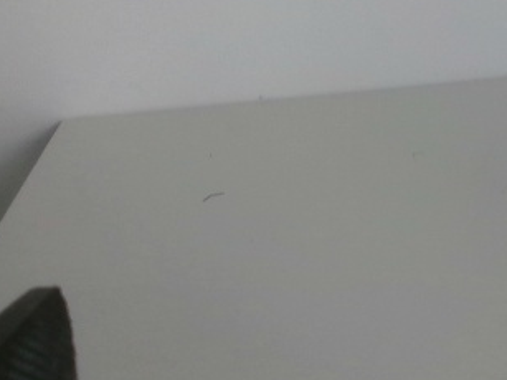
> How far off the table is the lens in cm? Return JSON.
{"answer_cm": 25.8}
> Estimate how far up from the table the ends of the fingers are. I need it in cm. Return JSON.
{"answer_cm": 17.8}
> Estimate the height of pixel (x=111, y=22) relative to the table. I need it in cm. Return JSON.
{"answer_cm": 8.4}
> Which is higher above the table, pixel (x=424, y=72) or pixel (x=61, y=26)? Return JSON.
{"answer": "pixel (x=61, y=26)"}
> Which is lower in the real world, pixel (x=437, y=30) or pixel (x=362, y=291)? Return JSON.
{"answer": "pixel (x=362, y=291)"}
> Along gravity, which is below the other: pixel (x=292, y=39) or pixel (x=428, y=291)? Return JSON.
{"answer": "pixel (x=428, y=291)"}
